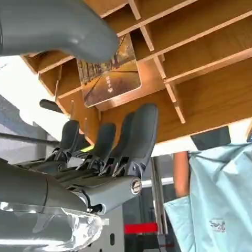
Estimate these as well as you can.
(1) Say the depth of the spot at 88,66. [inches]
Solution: 8.0 inches
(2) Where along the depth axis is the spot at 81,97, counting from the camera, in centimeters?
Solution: 25.0 centimeters
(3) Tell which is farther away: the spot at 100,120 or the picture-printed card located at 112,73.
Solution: The spot at 100,120
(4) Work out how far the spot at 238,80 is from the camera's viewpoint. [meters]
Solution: 0.223 meters
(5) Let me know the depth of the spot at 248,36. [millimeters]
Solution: 177 millimeters
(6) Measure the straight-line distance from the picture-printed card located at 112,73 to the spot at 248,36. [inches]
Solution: 4.3 inches
